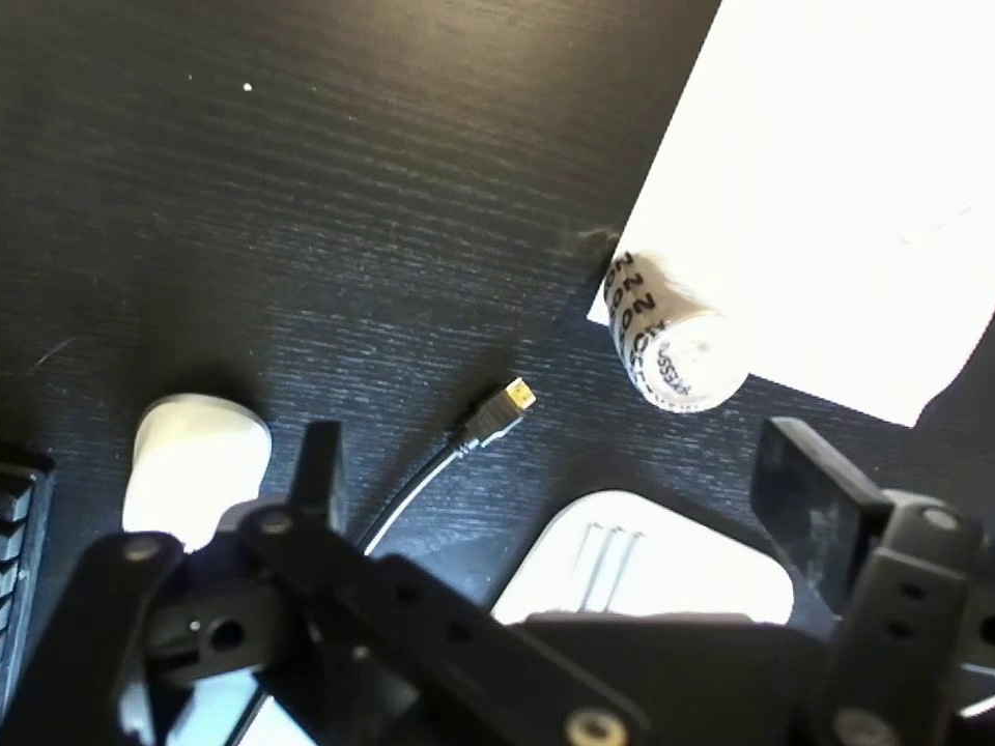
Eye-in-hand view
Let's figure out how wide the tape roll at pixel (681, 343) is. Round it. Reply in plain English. It's about 4 cm across.
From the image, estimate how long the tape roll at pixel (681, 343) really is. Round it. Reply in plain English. I'd guess 7 cm.
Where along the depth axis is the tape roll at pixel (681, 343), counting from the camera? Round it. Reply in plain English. Somewhere near 31 cm.
